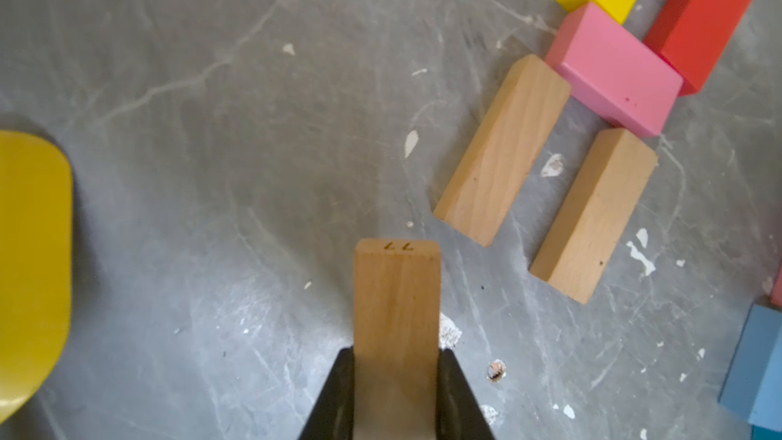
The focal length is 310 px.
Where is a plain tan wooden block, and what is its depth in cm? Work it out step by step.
Pixel: (514, 130)
Edge pixels: (460, 231), (549, 67)
Apparent size = sqrt((549 - 460)**2 + (231 - 67)**2) = 187 px
Physical size ~ 7.4 cm
Distance = focal length * physical size / apparent size = 310 * 7.4 / 187 = 12.3 cm
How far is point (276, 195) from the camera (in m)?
0.125
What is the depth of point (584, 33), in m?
0.130
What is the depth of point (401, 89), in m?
0.131
